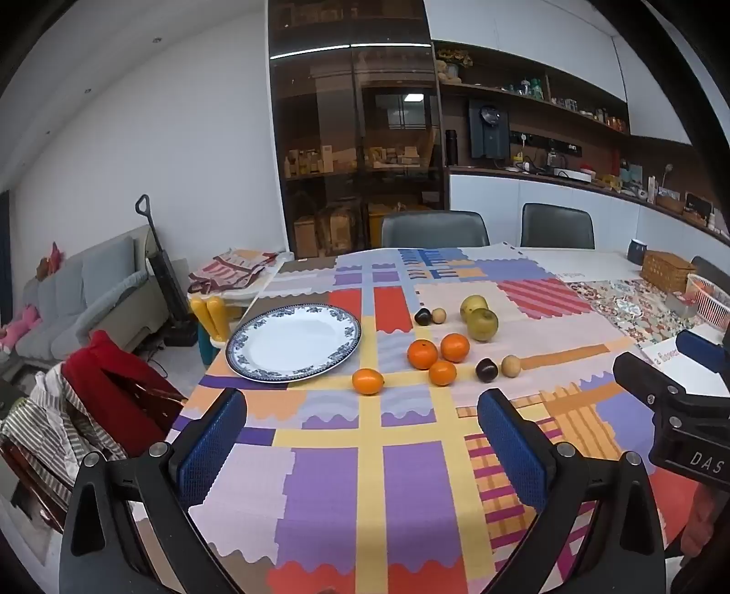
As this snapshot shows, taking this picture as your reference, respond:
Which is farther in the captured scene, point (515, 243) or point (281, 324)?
point (515, 243)

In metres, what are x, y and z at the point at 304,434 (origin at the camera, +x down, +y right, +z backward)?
(0.136, -0.064, -0.283)

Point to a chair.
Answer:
[30,481]

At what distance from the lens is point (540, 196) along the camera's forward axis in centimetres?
118.2

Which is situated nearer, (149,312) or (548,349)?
(548,349)

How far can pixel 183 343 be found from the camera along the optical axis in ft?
5.763

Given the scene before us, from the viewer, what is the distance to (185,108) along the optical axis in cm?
124.8

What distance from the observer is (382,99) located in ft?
3.838

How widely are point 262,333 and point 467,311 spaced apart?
347 mm

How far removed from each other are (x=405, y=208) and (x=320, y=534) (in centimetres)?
149.4

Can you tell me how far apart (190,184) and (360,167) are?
1200 millimetres

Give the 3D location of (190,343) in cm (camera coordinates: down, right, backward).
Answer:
(23.5, -124.2, -175.2)

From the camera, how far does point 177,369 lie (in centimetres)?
152.8

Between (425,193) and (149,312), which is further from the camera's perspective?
(149,312)

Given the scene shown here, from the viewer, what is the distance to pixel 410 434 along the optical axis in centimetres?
27.4

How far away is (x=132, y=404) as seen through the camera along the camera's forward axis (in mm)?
373

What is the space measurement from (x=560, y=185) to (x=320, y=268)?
139.6cm

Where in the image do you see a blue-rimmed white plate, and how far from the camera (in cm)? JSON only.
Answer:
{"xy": [294, 343], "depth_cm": 43.9}

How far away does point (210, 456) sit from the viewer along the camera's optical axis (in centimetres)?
7.2
